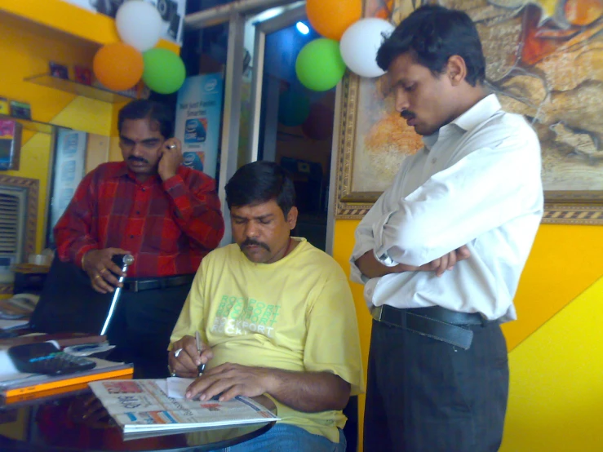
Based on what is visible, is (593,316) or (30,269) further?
(30,269)

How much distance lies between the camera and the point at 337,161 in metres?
2.29

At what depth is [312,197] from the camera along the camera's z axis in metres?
2.79

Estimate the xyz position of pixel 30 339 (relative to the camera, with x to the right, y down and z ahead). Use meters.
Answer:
(-0.77, 0.32, 1.47)

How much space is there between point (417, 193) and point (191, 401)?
65cm

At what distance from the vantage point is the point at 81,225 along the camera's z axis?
90.4 inches

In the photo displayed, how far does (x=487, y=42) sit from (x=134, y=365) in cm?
159

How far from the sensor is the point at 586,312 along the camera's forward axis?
161cm

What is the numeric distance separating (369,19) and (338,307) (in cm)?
118

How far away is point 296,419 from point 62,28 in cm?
218

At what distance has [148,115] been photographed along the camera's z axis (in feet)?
7.39

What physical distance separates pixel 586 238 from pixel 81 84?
2736 mm

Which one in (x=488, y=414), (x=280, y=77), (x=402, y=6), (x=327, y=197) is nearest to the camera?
(x=488, y=414)

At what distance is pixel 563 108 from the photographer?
1680mm

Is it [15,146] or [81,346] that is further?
[15,146]

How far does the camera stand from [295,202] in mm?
1824

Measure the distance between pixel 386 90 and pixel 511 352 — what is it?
1.13 metres

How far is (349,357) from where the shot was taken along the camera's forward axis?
146 centimetres

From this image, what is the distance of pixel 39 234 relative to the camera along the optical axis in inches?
122

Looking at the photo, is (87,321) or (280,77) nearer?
(87,321)

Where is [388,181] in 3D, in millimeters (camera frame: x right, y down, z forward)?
(356, -181, 2117)

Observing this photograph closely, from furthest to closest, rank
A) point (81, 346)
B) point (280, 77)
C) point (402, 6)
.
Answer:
point (280, 77), point (402, 6), point (81, 346)

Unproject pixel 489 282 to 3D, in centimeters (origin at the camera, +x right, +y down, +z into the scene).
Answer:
(39, 12, 108)
